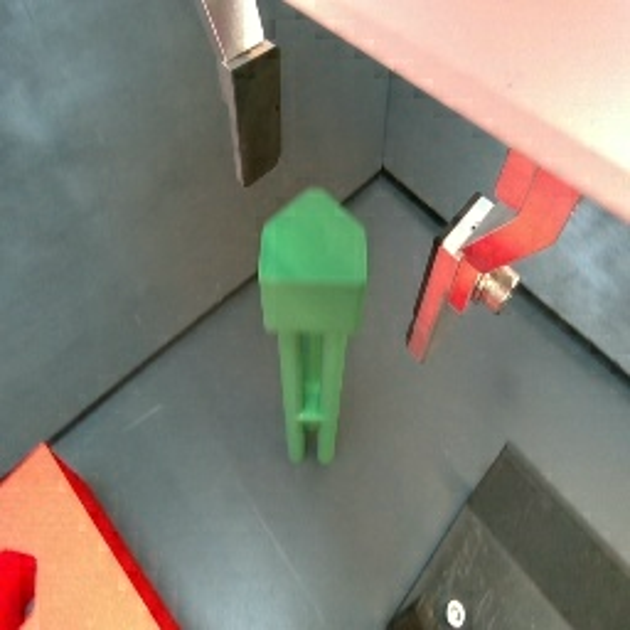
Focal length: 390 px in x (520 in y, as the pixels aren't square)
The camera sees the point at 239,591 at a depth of 228 millimetres.
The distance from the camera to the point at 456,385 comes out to 290 millimetres.
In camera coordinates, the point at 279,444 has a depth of 269 millimetres.
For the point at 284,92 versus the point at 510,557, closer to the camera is the point at 510,557.
